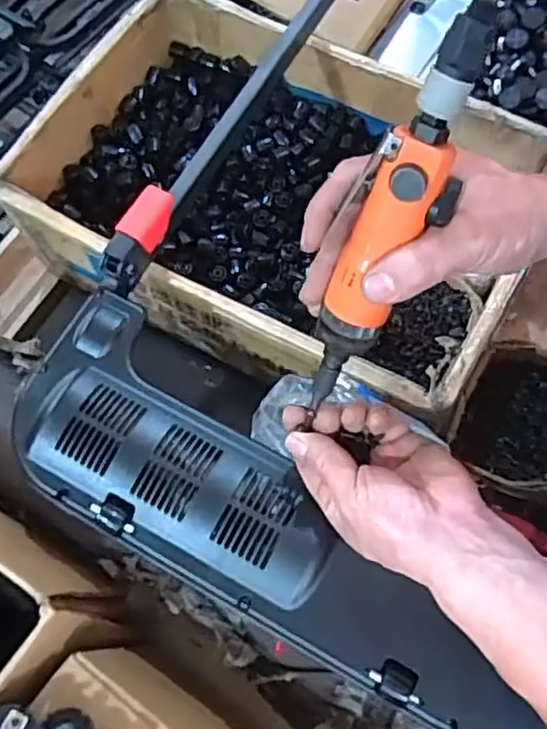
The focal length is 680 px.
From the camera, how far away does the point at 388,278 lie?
1.240 feet

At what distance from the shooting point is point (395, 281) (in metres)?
0.38

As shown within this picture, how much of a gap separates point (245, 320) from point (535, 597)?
13.81 inches

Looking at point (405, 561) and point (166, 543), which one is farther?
point (166, 543)

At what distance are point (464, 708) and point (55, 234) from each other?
0.55 meters

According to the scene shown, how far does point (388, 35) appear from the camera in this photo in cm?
88.1

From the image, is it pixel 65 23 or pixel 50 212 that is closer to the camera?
pixel 50 212

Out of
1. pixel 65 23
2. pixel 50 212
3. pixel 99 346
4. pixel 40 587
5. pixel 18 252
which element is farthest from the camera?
pixel 65 23

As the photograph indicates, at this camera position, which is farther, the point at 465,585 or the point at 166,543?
the point at 166,543

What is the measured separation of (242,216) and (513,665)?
57.4cm

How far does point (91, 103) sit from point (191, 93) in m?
0.14

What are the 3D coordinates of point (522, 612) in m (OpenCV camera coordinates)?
(0.145, 0.143, 0.398)

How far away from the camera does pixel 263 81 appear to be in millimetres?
719

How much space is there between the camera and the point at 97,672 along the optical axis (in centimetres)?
47.1

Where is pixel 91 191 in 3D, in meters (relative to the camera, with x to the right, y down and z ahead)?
(-0.209, -0.199, 0.783)

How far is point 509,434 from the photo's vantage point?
74.4 centimetres

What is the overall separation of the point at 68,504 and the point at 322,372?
0.23 meters

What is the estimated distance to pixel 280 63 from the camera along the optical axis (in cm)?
74.3

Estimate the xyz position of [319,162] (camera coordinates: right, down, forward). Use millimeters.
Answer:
(56, -245, 818)

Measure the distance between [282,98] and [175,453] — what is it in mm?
519

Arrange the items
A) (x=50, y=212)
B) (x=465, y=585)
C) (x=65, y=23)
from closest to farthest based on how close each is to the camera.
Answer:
(x=465, y=585), (x=50, y=212), (x=65, y=23)

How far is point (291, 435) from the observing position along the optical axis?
0.48 metres

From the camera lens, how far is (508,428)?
74.7 centimetres
